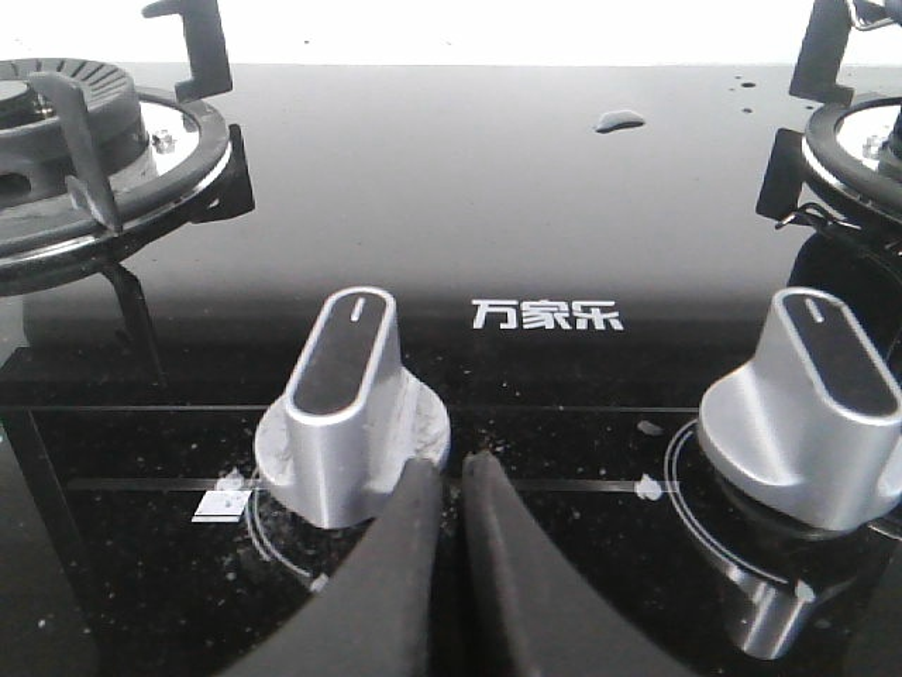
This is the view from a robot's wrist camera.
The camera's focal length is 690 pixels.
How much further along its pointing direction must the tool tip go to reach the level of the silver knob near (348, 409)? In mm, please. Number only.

14

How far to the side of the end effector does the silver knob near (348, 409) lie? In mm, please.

left: 18

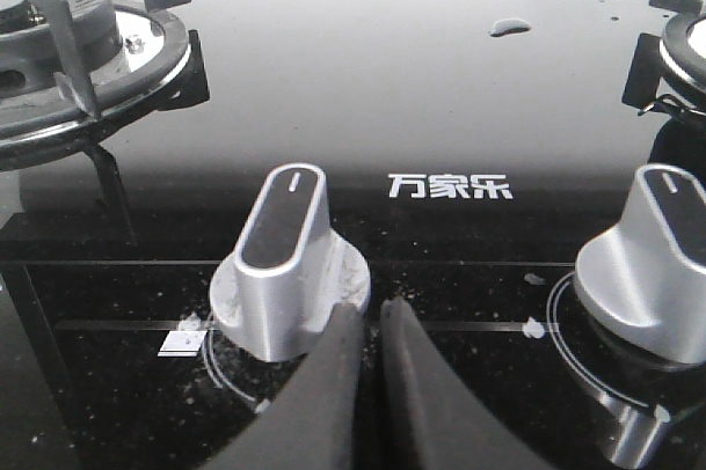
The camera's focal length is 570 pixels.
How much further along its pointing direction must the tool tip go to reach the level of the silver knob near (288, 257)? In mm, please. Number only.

16

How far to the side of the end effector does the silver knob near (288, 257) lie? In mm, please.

left: 18

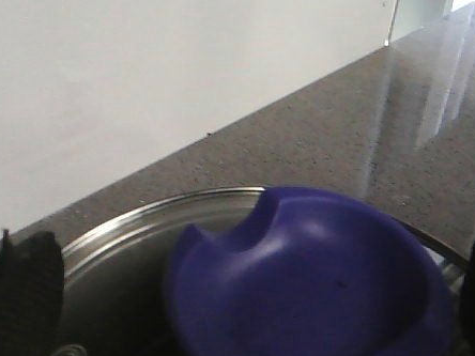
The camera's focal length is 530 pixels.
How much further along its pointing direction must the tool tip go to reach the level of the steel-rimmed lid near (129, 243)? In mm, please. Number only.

65

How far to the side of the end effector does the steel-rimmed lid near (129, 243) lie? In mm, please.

left: 48

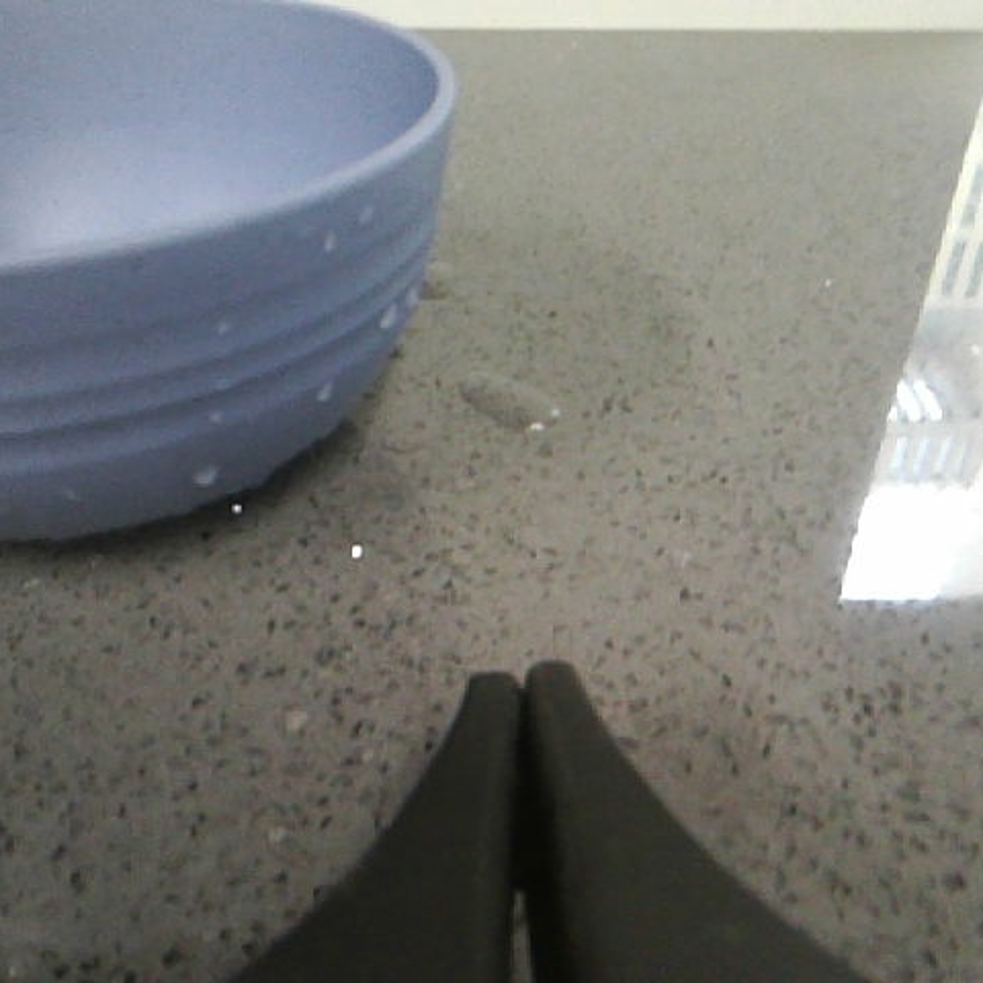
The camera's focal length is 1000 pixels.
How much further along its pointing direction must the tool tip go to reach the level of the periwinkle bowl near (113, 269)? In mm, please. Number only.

22

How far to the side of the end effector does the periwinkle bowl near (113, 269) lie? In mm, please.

left: 49

